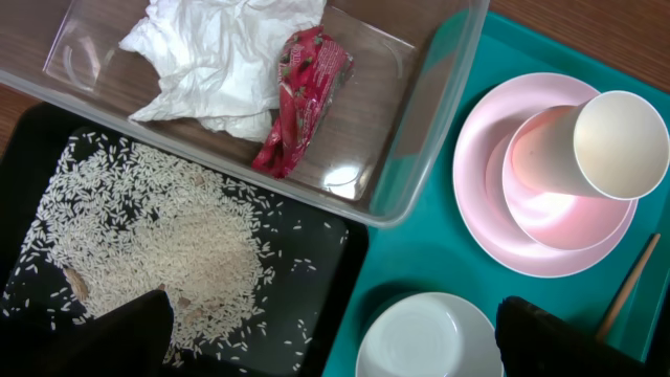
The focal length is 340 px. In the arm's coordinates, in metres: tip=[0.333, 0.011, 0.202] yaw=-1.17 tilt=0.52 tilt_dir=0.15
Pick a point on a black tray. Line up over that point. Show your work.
Black tray: pixel (308, 296)
Going straight down, the gripper lands at: (302, 237)
Error right in the image: about 0.006 m
Error up in the image: about -0.052 m
Image right, in the arm's axes = (cos(yaw), sin(yaw)) = (cos(-1.17), sin(-1.17)) = (0.390, -0.921)
Image up, in the arm's axes = (-sin(yaw), cos(yaw)) = (0.921, 0.390)
Move = error right * image right + error up * image up = 0.006 * (0.390, -0.921) + (-0.052) * (0.921, 0.390) = (-0.046, -0.026) m
Goal = tip + move = (0.333, 0.011) + (-0.046, -0.026) = (0.287, -0.015) m
Length of the move = sqrt((-0.046)^2 + (-0.026)^2) = 0.053 m
Already lined up (within 0.02 m)? 0.053 >= 0.02, so no
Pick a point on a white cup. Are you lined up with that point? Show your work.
White cup: pixel (594, 153)
Going straight down, the gripper lands at: (302, 237)
Error right in the image: about 0.223 m
Error up in the image: about 0.071 m
Image right, in the arm's axes = (cos(yaw), sin(yaw)) = (cos(-1.17), sin(-1.17)) = (0.390, -0.921)
Image up, in the arm's axes = (-sin(yaw), cos(yaw)) = (0.921, 0.390)
Move = error right * image right + error up * image up = 0.223 * (0.390, -0.921) + 0.071 * (0.921, 0.390) = (0.152, -0.178) m
Goal = tip + move = (0.333, 0.011) + (0.152, -0.178) = (0.485, -0.167) m
Length of the move = sqrt(0.152^2 + (-0.178)^2) = 0.234 m
Lined up (within 0.02 m)? 0.234 >= 0.02, so no
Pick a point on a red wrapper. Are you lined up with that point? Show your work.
Red wrapper: pixel (315, 62)
Going straight down, the gripper lands at: (302, 237)
Error right in the image: about 0.007 m
Error up in the image: about 0.138 m
Image right, in the arm's axes = (cos(yaw), sin(yaw)) = (cos(-1.17), sin(-1.17)) = (0.390, -0.921)
Image up, in the arm's axes = (-sin(yaw), cos(yaw)) = (0.921, 0.390)
Move = error right * image right + error up * image up = 0.007 * (0.390, -0.921) + 0.138 * (0.921, 0.390) = (0.130, 0.047) m
Goal = tip + move = (0.333, 0.011) + (0.130, 0.047) = (0.463, 0.058) m
Length of the move = sqrt(0.130^2 + 0.047^2) = 0.138 m
Lined up (within 0.02 m)? 0.138 >= 0.02, so no
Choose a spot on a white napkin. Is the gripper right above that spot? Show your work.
White napkin: pixel (210, 41)
Going straight down, the gripper lands at: (302, 237)
Error right in the image: about -0.074 m
Error up in the image: about 0.154 m
Image right, in the arm's axes = (cos(yaw), sin(yaw)) = (cos(-1.17), sin(-1.17)) = (0.390, -0.921)
Image up, in the arm's axes = (-sin(yaw), cos(yaw)) = (0.921, 0.390)
Move = error right * image right + error up * image up = -0.074 * (0.390, -0.921) + 0.154 * (0.921, 0.390) = (0.113, 0.128) m
Goal = tip + move = (0.333, 0.011) + (0.113, 0.128) = (0.446, 0.139) m
Length of the move = sqrt(0.113^2 + 0.128^2) = 0.171 m
Lined up (within 0.02 m)? 0.171 >= 0.02, so no
